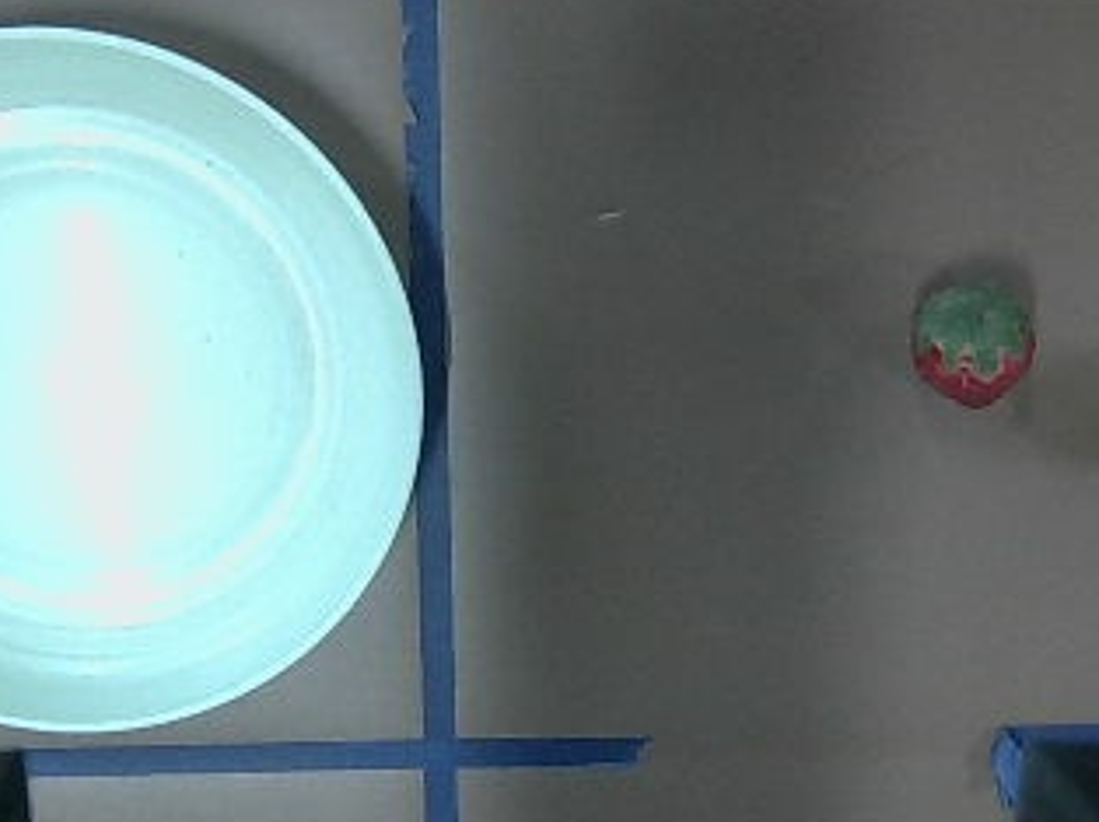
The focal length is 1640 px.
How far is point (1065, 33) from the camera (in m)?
0.43
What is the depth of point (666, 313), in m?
0.46
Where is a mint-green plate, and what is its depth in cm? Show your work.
Position in the image: (61, 365)
Edges: (57, 29), (57, 729)
Size in pixels = 729 - 29 = 700 px
Actual size ~ 19.8 cm
Distance from the camera = focal length * actual size / size in pixels = 1640 * 19.8 / 700 = 46.4 cm
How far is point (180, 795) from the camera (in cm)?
50.6
